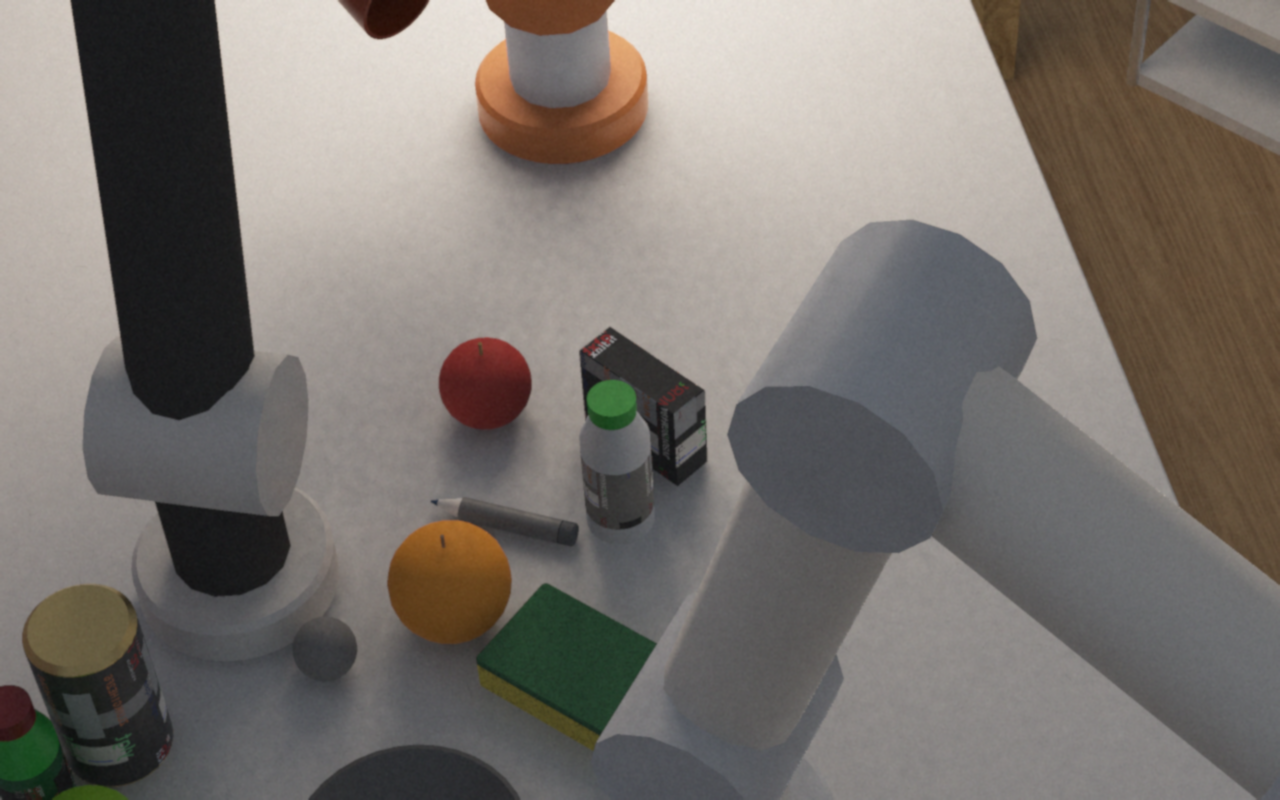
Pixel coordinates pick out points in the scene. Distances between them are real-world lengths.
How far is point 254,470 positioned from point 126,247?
15.0 cm

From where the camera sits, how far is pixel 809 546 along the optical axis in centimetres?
113.4

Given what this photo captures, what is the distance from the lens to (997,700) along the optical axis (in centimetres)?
151.0

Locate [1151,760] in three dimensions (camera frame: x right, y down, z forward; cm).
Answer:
(30.3, 21.4, 147.7)

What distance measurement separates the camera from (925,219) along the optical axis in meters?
1.789

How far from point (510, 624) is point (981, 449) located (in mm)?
547

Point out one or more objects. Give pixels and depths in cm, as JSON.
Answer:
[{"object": "can", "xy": [98, 684], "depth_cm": 141.7}, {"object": "box", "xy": [655, 401], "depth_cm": 158.7}]

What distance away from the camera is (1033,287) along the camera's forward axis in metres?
1.739

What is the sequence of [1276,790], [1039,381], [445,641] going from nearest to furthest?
[1276,790]
[445,641]
[1039,381]

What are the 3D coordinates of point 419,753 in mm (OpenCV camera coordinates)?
(-131, 209, 1477)

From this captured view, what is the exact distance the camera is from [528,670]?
150.5cm

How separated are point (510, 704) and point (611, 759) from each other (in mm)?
209

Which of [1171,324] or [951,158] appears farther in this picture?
[1171,324]

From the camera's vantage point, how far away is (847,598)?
1175 mm

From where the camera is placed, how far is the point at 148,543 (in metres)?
1.575

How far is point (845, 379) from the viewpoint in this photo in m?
1.028

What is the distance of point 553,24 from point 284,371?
412mm

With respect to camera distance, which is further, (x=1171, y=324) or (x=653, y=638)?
(x=1171, y=324)
